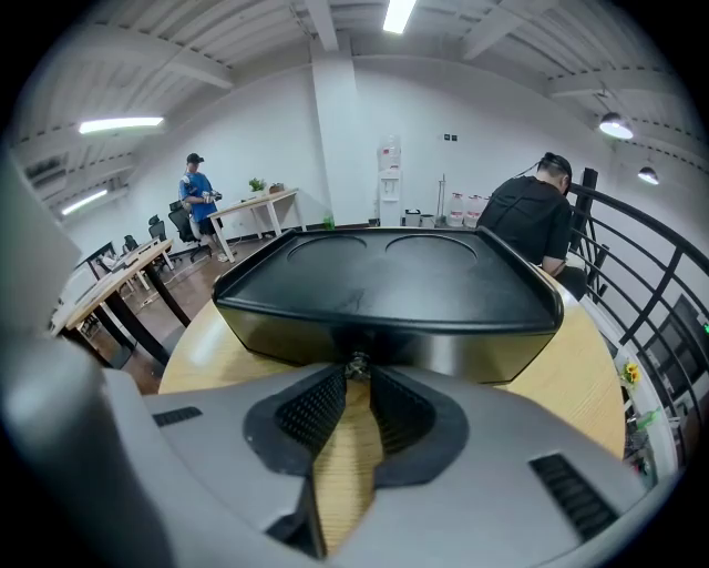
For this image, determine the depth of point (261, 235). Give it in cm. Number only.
286.8

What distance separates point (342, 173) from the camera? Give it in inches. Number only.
84.4

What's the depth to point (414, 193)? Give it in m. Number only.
2.357

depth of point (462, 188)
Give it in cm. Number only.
219.7

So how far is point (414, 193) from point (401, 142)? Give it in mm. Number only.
791

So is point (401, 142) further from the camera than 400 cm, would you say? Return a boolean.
false

